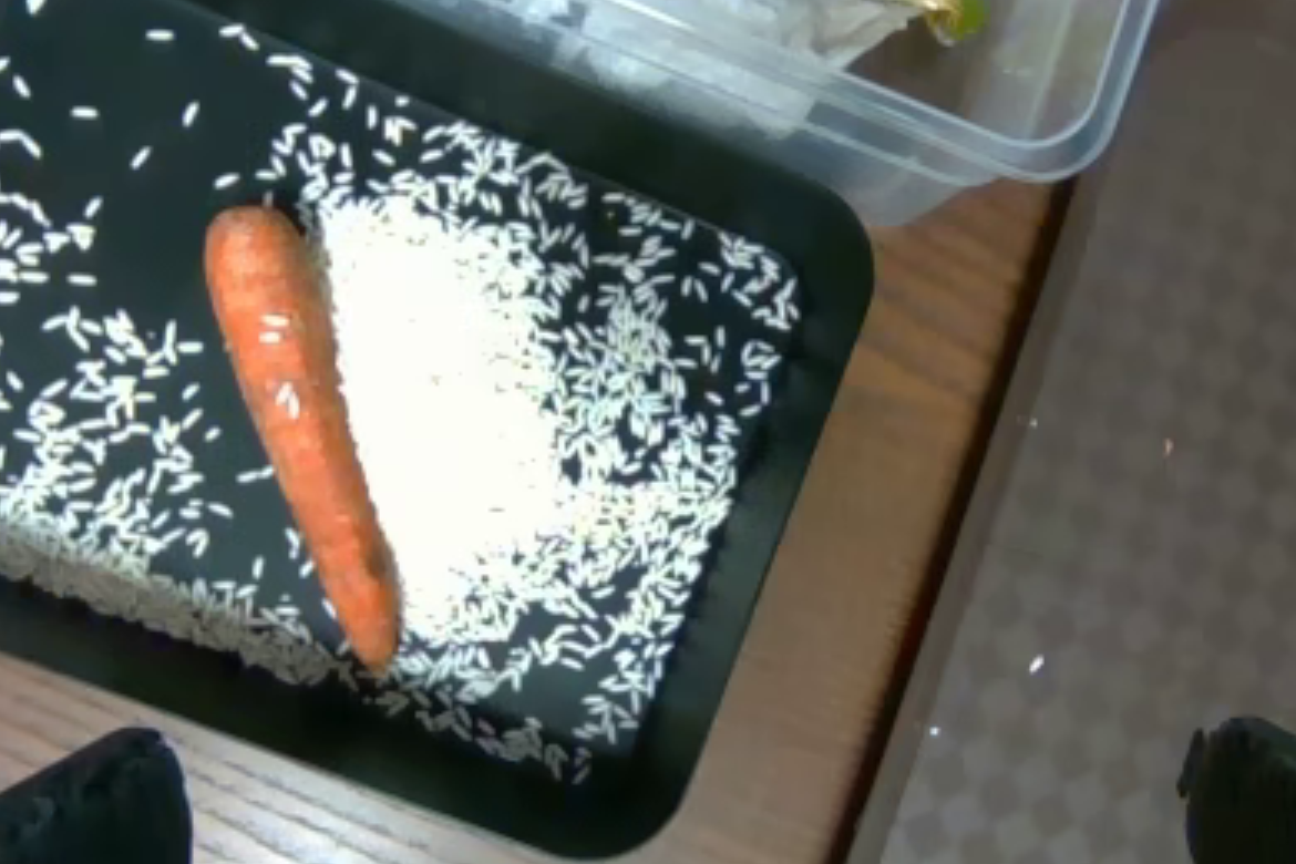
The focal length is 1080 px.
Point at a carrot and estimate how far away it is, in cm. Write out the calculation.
Pixel: (260, 267)
Opposite edges: (246, 209), (356, 651)
Apparent size = √((356 − 246)² + (651 − 209)²) = 455 px
Physical size ≈ 12.2 cm
Depth = focal length × physical size ÷ apparent size = 1080 × 12.2 ÷ 455 = 29.0 cm
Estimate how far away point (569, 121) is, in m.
0.311
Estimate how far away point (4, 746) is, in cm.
29.0
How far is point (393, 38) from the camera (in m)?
0.302
